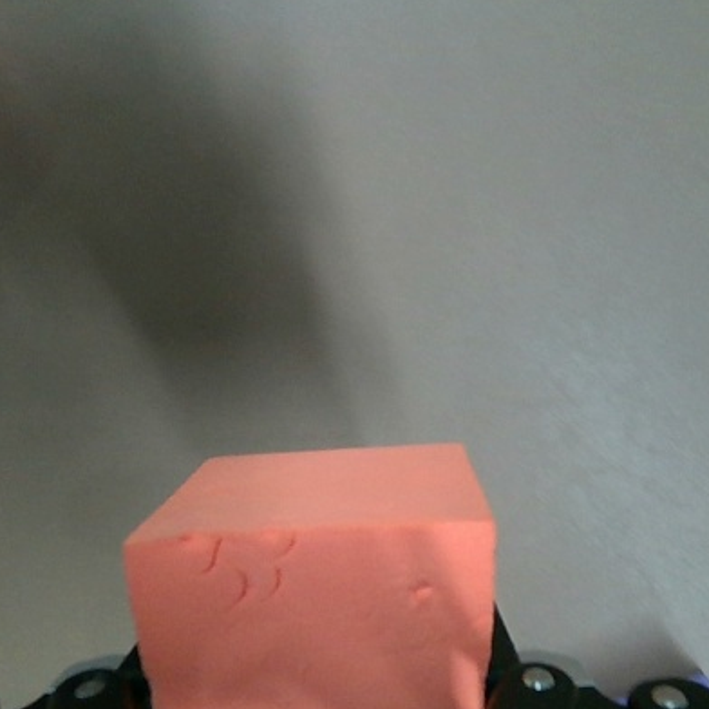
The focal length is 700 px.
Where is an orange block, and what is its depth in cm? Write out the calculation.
Position in the image: (310, 586)
Edge pixels: (134, 614), (491, 614)
Span in the image = 491 - 134 = 357 px
Actual span ~ 5.8 cm
Distance from the camera = focal length * actual span / span in the image = 700 * 5.8 / 357 = 11.4 cm
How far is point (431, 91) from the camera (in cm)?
27.3
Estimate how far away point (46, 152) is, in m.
0.283
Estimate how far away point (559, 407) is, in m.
0.290
